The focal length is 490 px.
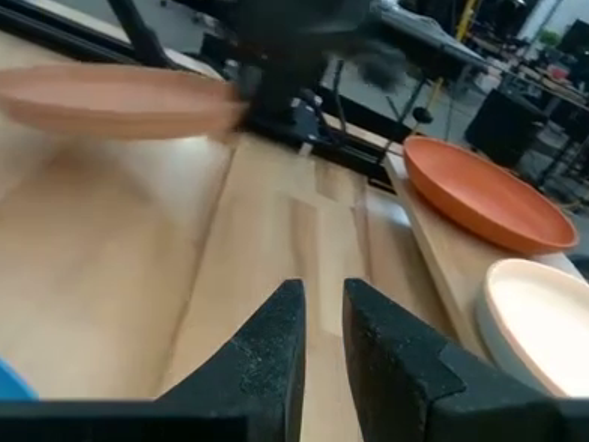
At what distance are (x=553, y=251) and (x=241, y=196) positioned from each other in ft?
0.966

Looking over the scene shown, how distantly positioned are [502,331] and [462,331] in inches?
1.46

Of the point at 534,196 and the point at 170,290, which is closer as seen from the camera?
the point at 170,290

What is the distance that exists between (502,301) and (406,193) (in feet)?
0.544

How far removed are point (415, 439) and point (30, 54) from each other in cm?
57.7

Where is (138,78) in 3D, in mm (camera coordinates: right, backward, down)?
(-140, -431, -128)

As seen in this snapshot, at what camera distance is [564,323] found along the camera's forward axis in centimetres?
37.7

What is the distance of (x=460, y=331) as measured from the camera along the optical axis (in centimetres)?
34.4

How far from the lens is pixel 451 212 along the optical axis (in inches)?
18.49

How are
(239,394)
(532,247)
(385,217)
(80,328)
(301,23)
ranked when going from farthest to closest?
(385,217) → (532,247) → (301,23) → (80,328) → (239,394)

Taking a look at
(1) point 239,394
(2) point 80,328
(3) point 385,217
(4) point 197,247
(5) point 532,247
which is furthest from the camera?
(3) point 385,217

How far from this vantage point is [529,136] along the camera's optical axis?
12.484 feet

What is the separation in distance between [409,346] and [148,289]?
260mm

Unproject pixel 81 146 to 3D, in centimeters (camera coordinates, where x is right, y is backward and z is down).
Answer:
(-18.2, -40.8, -6.4)

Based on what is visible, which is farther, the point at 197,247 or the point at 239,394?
the point at 197,247

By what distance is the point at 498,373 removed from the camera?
6.5 cm

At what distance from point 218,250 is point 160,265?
0.175 ft

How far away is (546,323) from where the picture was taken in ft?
1.209

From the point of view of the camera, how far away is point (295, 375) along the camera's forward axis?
2.91 inches

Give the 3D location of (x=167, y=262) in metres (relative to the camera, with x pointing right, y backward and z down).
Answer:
(-0.088, -0.335, 0.029)

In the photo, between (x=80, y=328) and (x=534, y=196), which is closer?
(x=80, y=328)

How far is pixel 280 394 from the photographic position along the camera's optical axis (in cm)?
6.0

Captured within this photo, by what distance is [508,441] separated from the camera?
4.1cm
